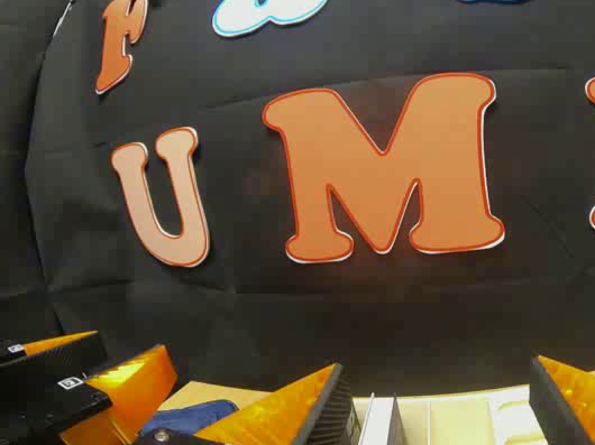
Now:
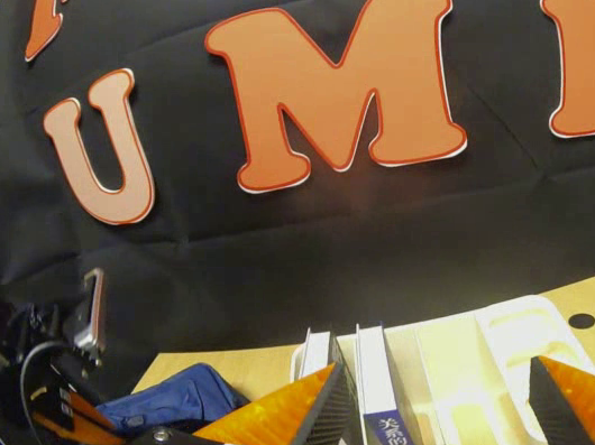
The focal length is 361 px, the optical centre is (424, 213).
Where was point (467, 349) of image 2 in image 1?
[474, 424]
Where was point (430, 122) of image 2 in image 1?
[469, 214]
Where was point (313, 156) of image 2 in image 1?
[356, 236]
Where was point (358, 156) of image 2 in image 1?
[398, 241]
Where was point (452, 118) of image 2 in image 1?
[491, 210]
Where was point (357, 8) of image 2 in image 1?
[403, 94]
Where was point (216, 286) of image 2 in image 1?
[255, 335]
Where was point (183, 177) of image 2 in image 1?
[236, 234]
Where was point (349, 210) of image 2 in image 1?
[389, 286]
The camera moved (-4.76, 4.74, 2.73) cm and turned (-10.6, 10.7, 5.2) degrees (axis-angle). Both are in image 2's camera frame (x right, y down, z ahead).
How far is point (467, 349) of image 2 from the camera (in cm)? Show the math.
Same point in image 1: (474, 424)
Lens distortion: too large to triangulate
Depth by eye ≈ 45.5 cm
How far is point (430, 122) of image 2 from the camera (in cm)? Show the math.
Same point in image 1: (469, 214)
Lens distortion: too large to triangulate
Depth by eye ≈ 52.9 cm
